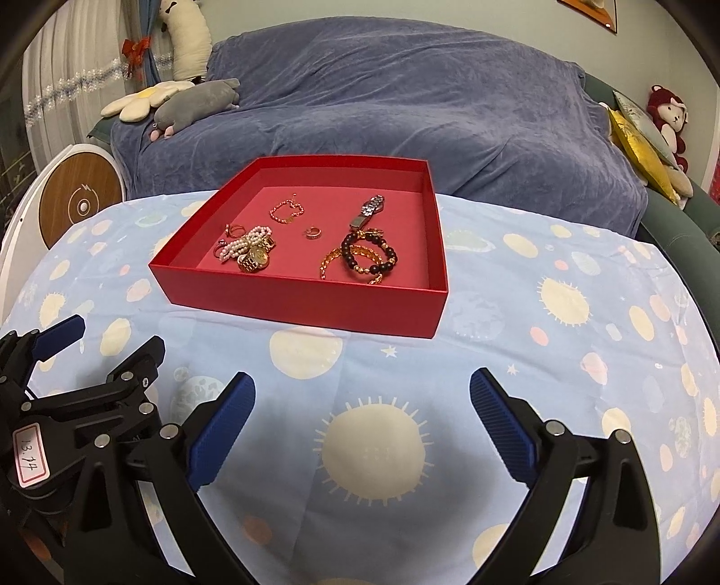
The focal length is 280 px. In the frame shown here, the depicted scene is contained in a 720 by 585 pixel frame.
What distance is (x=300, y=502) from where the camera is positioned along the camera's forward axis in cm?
11.9

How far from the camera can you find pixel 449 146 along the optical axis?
0.690 m

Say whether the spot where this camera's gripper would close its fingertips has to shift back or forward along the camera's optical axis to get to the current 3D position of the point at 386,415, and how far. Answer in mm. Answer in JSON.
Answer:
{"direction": "forward", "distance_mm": 31}

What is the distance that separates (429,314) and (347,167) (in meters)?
0.258

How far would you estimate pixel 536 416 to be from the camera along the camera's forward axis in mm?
68

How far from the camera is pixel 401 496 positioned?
0.405 ft

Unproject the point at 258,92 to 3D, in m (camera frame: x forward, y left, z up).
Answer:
(1.034, 0.500, 0.978)

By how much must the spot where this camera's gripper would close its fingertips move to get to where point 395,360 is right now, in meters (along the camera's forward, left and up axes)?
(0.058, -0.023, -0.011)

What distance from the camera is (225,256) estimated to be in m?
0.260

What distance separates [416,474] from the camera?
0.132 m

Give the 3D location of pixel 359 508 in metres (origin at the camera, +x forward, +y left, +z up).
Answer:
(0.118, 0.000, -0.119)

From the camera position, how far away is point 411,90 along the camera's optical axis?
0.890 m

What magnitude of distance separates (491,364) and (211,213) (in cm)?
31.2

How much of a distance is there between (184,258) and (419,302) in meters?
0.226

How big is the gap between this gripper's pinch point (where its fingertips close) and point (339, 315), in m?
0.068

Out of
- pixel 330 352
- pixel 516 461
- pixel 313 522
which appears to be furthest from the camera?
pixel 330 352

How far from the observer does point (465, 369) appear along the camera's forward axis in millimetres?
181

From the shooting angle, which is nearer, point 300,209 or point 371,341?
point 371,341

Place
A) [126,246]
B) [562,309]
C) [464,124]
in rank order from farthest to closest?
[464,124] > [126,246] > [562,309]

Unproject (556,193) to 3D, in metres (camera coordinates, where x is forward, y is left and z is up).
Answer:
(0.678, -0.625, 0.315)

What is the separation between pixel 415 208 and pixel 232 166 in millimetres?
755

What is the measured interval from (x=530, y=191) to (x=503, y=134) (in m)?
0.214

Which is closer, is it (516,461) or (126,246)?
(516,461)

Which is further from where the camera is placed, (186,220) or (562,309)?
(186,220)

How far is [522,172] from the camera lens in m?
0.679

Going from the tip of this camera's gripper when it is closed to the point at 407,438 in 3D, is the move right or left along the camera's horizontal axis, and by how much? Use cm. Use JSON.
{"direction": "right", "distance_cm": 2.8}

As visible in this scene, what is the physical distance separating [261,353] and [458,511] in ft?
0.556
